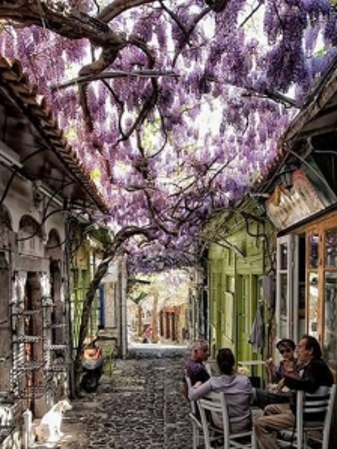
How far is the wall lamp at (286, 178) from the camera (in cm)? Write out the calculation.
Endpoints: (288, 163), (285, 189)
True span ≈ 28.7 cm
Span in the image = sqrt((288 - 285)^2 + (189 - 163)^2) = 26 px
Focal length ≈ 550 px
Depth = focal length * true span / span in the image = 550 * 28.7 / 26 = 607.1 cm
